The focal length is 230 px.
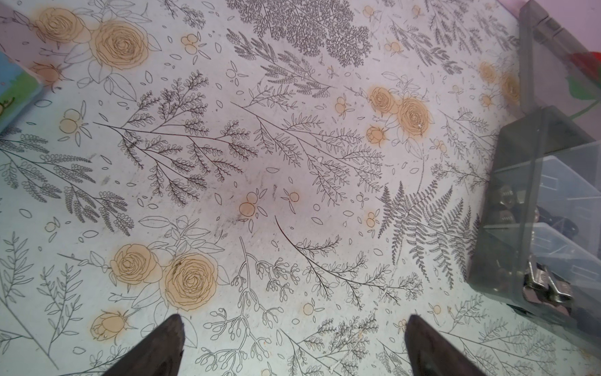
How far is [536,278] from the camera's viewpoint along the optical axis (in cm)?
24.7

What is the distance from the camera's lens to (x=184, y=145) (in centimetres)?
18.4

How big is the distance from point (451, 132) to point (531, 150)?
0.072m

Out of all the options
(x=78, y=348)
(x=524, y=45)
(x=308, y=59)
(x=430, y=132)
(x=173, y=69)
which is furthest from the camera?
(x=524, y=45)

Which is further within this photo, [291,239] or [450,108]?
[450,108]

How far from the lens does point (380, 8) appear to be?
27.0 cm

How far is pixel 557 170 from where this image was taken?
227mm

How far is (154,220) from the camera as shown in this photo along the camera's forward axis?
169 millimetres

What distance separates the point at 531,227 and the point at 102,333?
355mm

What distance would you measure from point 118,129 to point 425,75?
312 mm

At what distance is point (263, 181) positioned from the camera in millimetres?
198

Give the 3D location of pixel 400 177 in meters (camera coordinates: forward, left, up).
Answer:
(0.239, -0.104, 0.009)

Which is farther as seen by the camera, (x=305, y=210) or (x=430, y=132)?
(x=430, y=132)

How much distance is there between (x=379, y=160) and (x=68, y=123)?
0.854 feet

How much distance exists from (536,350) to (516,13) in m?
0.416

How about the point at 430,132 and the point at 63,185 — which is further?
the point at 430,132

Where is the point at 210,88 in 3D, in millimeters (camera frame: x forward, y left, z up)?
(199, 78, 80)

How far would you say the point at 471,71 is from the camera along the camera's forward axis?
0.297 metres

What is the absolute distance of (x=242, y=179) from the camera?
0.193m

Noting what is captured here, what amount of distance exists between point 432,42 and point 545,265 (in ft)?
0.901

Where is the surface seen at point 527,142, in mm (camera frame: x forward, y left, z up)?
(245, -239, 44)

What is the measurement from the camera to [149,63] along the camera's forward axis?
0.188 meters

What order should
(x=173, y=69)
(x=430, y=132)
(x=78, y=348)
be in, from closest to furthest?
(x=78, y=348) → (x=173, y=69) → (x=430, y=132)
